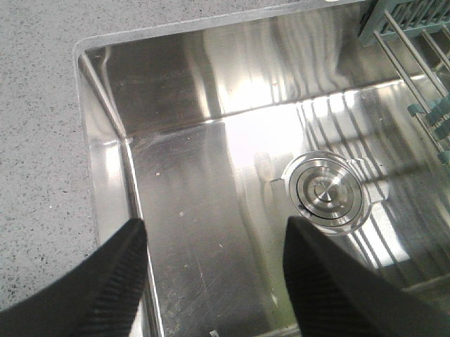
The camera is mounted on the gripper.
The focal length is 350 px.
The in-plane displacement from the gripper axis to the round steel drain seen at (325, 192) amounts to 6.7 in to the right and 6.8 in down.
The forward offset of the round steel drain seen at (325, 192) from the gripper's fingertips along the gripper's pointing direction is 14.3 in.
